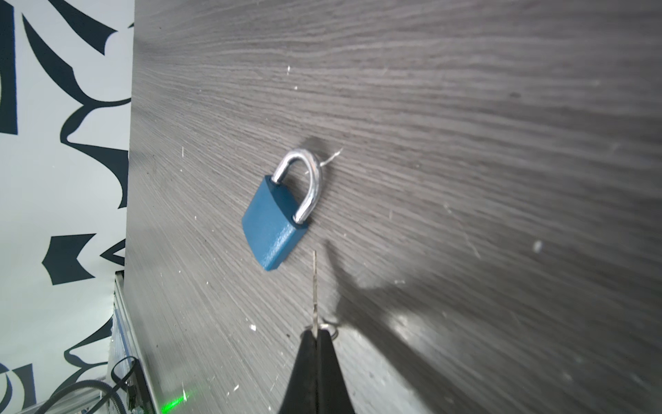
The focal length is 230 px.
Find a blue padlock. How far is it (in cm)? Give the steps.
Location: (274, 223)
Edge pixels: (256, 258), (312, 152)
Apparent span = √((312 - 256)² + (258 - 152)²) = 120 px
Real span ≈ 6.2 cm
Distance from the camera = focal length · real span / apparent span = 230 · 6.2 / 120 = 11.9 cm
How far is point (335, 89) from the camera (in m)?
0.109
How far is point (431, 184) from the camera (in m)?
0.082
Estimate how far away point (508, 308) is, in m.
0.069
